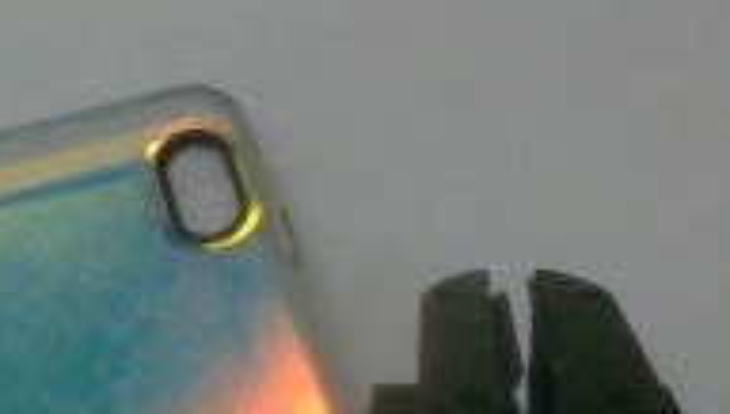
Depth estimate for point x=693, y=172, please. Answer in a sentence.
Point x=693, y=172 has a depth from the camera of 184 mm.
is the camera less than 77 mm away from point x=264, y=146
no
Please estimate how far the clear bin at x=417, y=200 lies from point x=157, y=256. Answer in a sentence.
There isn't a clear bin in this view.
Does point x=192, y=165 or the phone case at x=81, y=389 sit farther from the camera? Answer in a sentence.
Depth comparison of point x=192, y=165 and the phone case at x=81, y=389: the farther is point x=192, y=165.
